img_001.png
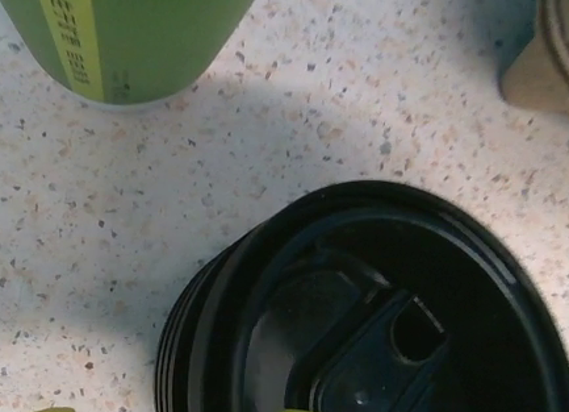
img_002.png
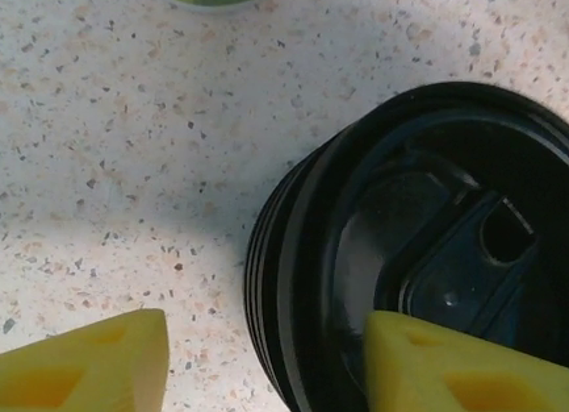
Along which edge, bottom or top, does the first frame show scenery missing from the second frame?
top
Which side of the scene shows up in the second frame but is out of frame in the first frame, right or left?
left
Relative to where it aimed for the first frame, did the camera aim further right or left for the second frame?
left
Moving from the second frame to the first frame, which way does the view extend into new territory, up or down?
up
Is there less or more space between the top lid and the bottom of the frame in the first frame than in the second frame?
less
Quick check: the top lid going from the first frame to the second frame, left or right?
right
